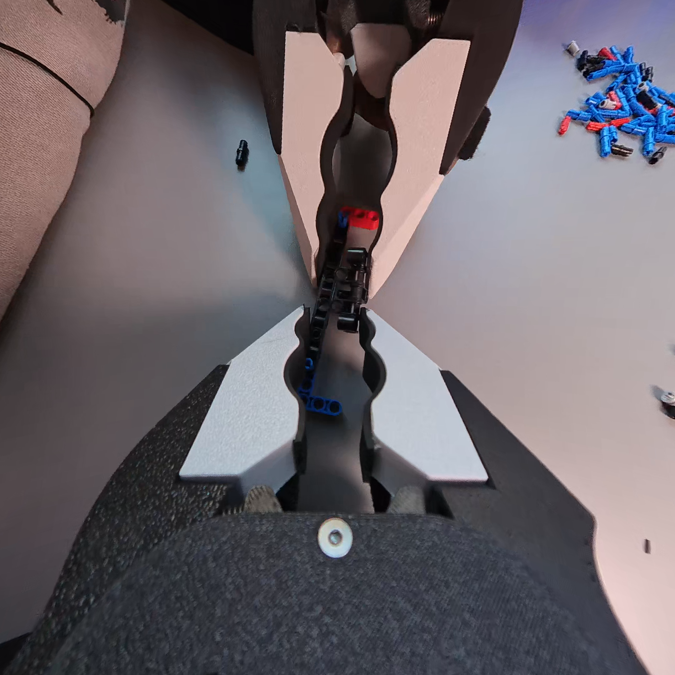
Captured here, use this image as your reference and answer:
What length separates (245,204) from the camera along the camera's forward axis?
174mm

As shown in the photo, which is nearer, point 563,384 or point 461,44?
point 461,44

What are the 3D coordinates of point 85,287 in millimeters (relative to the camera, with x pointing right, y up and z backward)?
(-134, 27, -153)

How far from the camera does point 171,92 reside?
0.191 m

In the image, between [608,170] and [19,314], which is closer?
[19,314]

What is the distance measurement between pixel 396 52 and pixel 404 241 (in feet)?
0.252

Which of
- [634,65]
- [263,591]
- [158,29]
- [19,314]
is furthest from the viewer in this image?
[634,65]

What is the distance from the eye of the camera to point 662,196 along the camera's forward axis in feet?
0.672

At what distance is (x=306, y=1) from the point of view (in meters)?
0.104

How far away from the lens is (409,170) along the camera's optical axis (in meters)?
0.118

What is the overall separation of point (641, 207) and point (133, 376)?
0.338 meters

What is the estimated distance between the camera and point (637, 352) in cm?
17.1

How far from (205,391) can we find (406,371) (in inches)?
2.44

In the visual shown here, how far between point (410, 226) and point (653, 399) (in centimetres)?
17.4

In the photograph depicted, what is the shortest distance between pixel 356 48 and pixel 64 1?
0.483ft

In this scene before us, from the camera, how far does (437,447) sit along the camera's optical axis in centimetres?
6.9

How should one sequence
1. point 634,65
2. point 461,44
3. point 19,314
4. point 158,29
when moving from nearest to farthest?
point 461,44 < point 19,314 < point 158,29 < point 634,65

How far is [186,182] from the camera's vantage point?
0.573 feet

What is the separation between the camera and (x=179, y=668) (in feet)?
0.122

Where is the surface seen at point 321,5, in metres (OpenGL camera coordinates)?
(-0.006, 0.126, -0.109)

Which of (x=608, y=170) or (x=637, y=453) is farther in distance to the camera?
(x=608, y=170)

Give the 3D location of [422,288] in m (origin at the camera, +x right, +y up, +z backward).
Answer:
(0.051, 0.029, -0.170)

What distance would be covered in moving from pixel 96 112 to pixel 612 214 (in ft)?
1.138
